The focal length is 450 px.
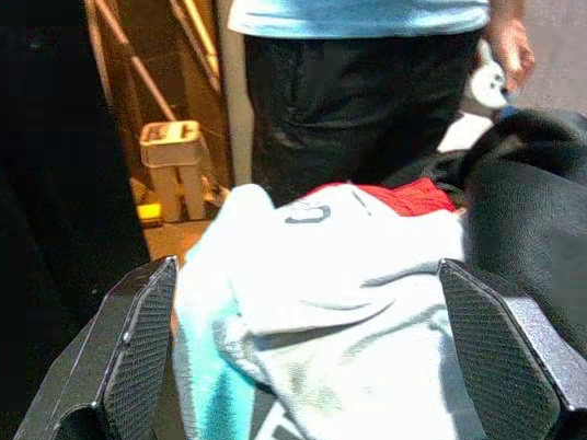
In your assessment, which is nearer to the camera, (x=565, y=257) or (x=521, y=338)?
(x=521, y=338)

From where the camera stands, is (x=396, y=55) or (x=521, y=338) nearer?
(x=521, y=338)

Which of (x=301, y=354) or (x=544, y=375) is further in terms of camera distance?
(x=301, y=354)

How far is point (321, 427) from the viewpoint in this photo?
5.57 inches

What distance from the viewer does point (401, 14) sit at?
528 millimetres

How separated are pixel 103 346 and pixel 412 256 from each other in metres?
0.120

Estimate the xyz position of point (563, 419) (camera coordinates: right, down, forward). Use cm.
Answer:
(4.2, 3.1, 7.1)

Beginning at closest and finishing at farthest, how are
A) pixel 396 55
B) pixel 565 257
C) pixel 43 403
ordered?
pixel 43 403, pixel 565 257, pixel 396 55

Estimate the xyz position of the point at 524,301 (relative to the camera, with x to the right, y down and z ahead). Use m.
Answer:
(0.045, 0.016, 0.088)

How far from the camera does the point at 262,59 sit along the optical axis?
565 millimetres

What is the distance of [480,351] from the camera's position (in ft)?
0.309

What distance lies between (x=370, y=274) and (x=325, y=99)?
0.436 meters

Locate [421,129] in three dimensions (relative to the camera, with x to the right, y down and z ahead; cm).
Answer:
(17.9, -12.8, 63.0)

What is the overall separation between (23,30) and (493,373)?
0.484 metres

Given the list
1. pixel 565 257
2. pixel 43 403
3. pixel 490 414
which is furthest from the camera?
pixel 565 257

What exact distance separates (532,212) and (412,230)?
5.3 cm

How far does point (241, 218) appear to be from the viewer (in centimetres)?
23.2

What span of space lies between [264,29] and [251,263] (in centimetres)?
43.8

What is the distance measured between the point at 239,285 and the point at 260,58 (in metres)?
0.462

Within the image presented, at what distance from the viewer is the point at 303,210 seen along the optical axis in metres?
0.221

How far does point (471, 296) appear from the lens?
98mm

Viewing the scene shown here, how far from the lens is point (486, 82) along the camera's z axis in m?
0.640

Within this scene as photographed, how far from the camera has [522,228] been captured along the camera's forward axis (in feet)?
0.448
